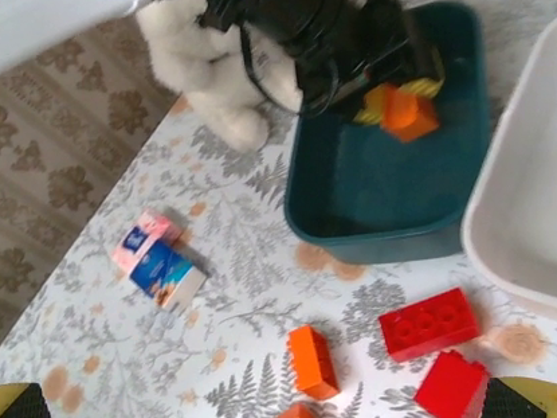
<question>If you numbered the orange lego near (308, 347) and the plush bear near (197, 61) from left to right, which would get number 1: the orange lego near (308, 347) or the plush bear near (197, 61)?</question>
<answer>the plush bear</answer>
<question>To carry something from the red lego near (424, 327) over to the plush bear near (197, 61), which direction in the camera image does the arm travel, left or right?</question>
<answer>left</answer>
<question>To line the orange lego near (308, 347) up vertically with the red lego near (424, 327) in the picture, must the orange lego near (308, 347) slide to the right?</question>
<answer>yes</answer>
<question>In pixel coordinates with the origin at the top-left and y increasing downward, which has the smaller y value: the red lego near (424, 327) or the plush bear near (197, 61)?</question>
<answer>the plush bear</answer>
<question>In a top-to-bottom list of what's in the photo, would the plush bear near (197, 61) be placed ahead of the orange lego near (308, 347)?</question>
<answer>yes</answer>
